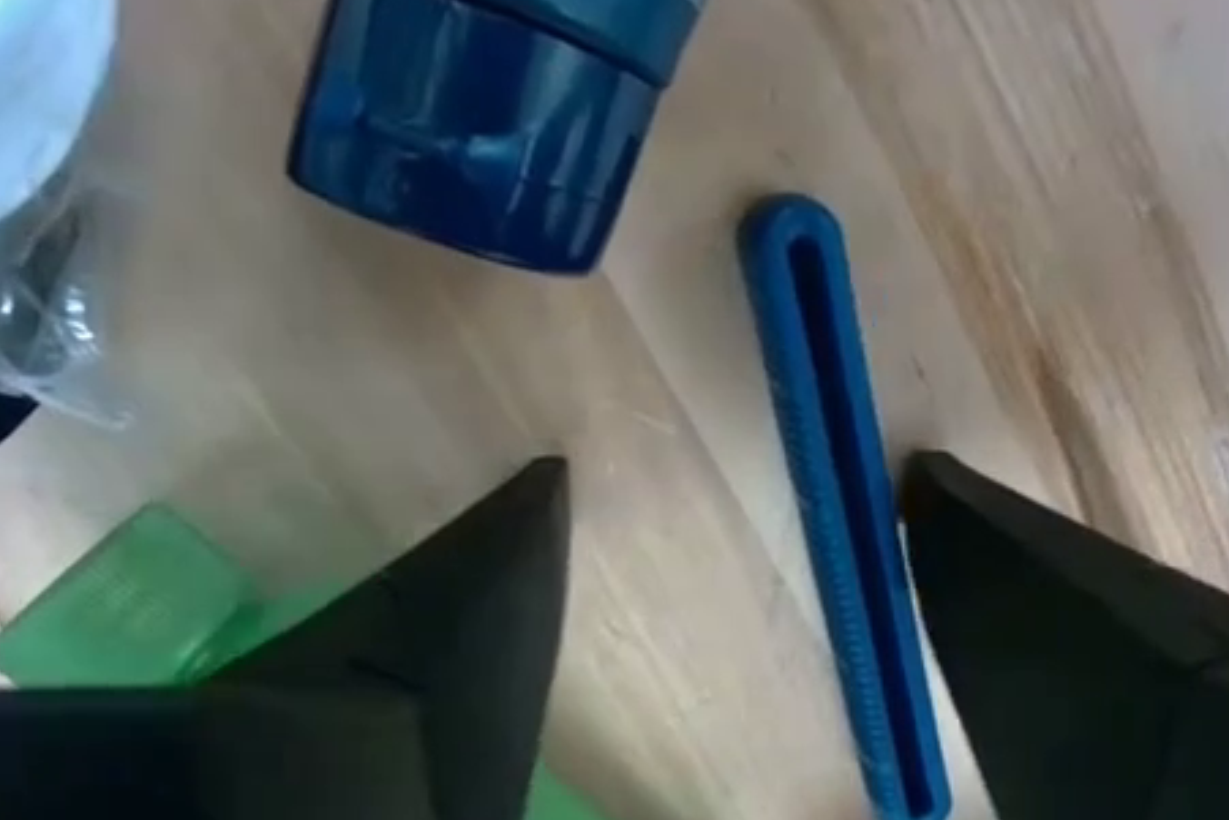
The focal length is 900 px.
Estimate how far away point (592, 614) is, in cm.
10.2
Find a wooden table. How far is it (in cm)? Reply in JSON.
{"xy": [1170, 224], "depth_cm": 8.8}
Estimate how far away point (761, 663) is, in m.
0.107
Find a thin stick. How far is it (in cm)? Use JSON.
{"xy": [843, 510], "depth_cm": 9.7}
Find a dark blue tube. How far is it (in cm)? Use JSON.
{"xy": [497, 72], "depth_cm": 7.1}
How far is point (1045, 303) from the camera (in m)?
0.091
